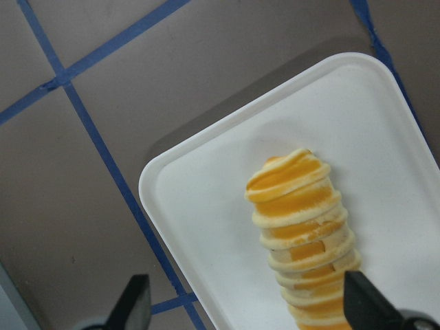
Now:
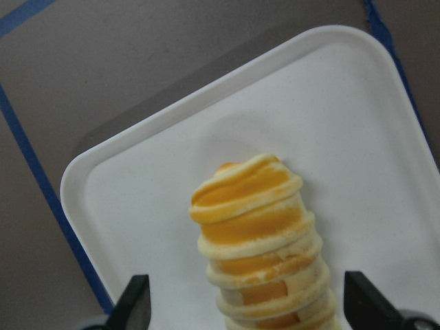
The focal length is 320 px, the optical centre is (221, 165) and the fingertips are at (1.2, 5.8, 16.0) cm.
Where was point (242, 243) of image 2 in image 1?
[290, 214]
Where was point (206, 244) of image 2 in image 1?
[261, 217]
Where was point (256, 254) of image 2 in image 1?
[300, 222]
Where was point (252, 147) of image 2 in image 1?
[289, 144]
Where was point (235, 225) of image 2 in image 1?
[283, 202]
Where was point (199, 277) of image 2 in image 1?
[250, 248]
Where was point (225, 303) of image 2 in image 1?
[276, 262]
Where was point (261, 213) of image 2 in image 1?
[302, 191]
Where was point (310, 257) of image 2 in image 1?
[340, 222]
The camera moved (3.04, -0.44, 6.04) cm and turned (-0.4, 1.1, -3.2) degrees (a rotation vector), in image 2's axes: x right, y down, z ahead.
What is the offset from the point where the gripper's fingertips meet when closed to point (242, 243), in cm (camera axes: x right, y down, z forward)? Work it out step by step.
In image 1: (290, 214)
Lens distortion: small
Without the rotation = (290, 214) rotated by (0.4, -1.1, 3.2) degrees = (281, 215)
Parallax in x = 281 - 242 = 39 px
Pixels from centre = 281 - 221 = 60 px
Depth = (focal length * move right - pixels from centre * move ahead) / parallax = (320 * 3.04 - 60 * 6.04) / 39 = (972.8 - 362.4) / 39 = 610.4 / 39 = 15.7 cm
Right of the camera = (x - centre x) * depth / focal length = (242 - 221) * 15.7 / 320 = 1.0 cm
Down from the camera = (y - centre y) * depth / focal length = (243 - 165) * 15.7 / 320 = 3.8 cm
Offset = (right, down, depth) - fingertips = (1.0, 3.8, 15.7) - (1.2, 5.8, 16.0) = (-0.2, -2.0, -0.3) cm
If I closed now, would that point be between the fingertips? no
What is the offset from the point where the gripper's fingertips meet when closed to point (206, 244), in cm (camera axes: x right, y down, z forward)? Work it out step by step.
In image 1: (261, 217)
Lens distortion: small
Without the rotation = (261, 217) rotated by (0.4, -1.1, 3.2) degrees = (252, 217)
Parallax in x = 252 - 206 = 46 px
Pixels from centre = 252 - 221 = 31 px
Depth = (focal length * move right - pixels from centre * move ahead) / parallax = (320 * 3.04 - 31 * 6.04) / 46 = (972.8 - 187.24) / 46 = 785.56 / 46 = 17.1 cm
Right of the camera = (x - centre x) * depth / focal length = (206 - 221) * 17.1 / 320 = -0.8 cm
Down from the camera = (y - centre y) * depth / focal length = (244 - 165) * 17.1 / 320 = 4.2 cm
Offset = (right, down, depth) - fingertips = (-0.8, 4.2, 17.1) - (1.2, 5.8, 16.0) = (-2.0, -1.6, 1.1) cm
If I closed now, would that point be between the fingertips? maybe
